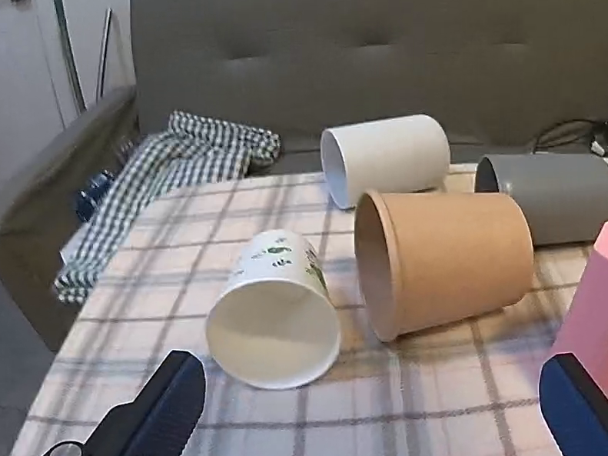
From the image, the width of the brown paper cup at [436, 256] is estimated at 7.1 cm.
The camera is separated from the white cup at [270, 329] by 24.9 cm.
The distance separating the white cup at [270, 329] and the brown paper cup at [436, 256] is roughly 9.7 cm.
From the camera's viewpoint, the closer of the brown paper cup at [436, 256] and the grey cup at [565, 194] is the brown paper cup.
